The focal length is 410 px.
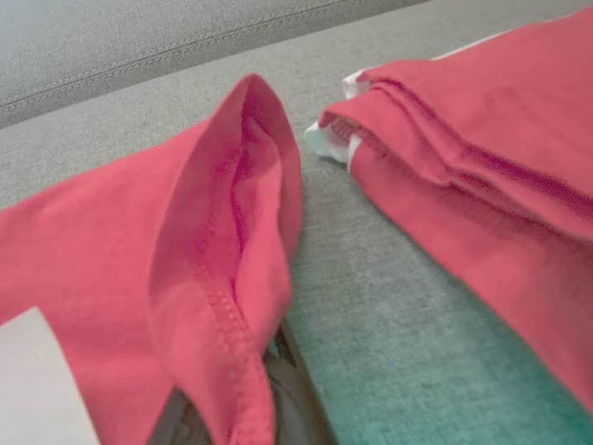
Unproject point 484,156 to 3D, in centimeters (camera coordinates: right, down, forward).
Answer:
(3.8, -1.3, 9.1)

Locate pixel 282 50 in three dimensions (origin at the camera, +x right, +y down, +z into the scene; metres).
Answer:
(-0.009, -0.097, 0.245)

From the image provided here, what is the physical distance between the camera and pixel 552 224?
0.229 feet

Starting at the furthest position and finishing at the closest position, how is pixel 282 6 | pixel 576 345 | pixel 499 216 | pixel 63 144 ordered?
pixel 282 6 → pixel 63 144 → pixel 499 216 → pixel 576 345

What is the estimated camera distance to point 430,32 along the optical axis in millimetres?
230

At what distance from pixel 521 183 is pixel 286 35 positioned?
351mm

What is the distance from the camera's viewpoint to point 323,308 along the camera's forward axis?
103mm

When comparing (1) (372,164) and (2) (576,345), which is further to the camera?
(1) (372,164)

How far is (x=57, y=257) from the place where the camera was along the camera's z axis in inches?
4.10

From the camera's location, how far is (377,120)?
11.9 cm

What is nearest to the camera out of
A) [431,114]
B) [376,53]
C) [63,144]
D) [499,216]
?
[499,216]

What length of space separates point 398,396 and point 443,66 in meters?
0.093

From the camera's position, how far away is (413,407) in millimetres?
85

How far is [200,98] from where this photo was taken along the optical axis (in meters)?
0.204

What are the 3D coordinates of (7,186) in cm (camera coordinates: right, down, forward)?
(-12.7, -1.7, 16.5)

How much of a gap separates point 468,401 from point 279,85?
0.528 ft

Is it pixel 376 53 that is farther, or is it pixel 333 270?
pixel 376 53

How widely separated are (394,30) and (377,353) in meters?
0.203

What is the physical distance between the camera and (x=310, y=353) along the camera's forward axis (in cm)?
9.5

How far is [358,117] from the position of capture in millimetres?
123

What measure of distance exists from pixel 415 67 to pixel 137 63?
318mm

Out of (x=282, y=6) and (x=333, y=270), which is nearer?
(x=333, y=270)

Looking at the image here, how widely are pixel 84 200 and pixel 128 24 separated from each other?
33.8 centimetres
